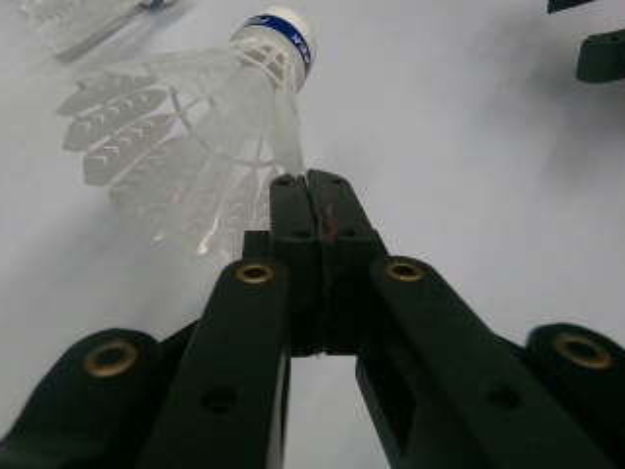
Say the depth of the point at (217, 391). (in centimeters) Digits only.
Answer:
5.4
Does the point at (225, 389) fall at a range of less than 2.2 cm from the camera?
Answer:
no
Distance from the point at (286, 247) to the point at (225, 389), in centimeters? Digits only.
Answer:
3.8
